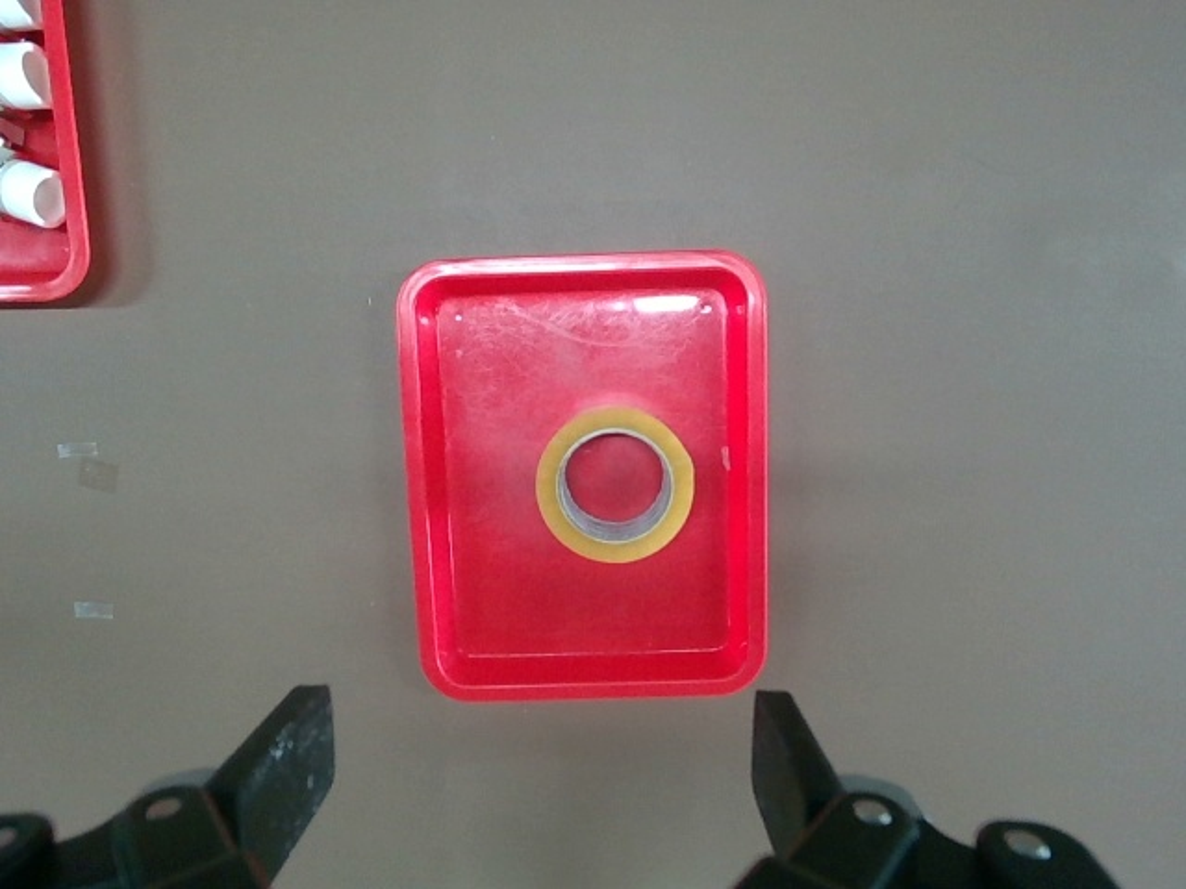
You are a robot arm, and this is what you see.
Tell me the width of the tape at pixel (x=595, y=538) in the real world. In mm, please. Tell me briefly.
A gripper closing on the tape at pixel (x=595, y=538) needs an opening of about 114 mm.

How far off is the tape at pixel (x=595, y=538) from whoever took this picture (mm)? Tell me briefly.
In this image, the depth of the tape at pixel (x=595, y=538) is roughly 518 mm.

What's the red tray at pixel (x=521, y=350)'s width (mm)? Tell me briefly.
The real width of the red tray at pixel (x=521, y=350) is roughly 263 mm.

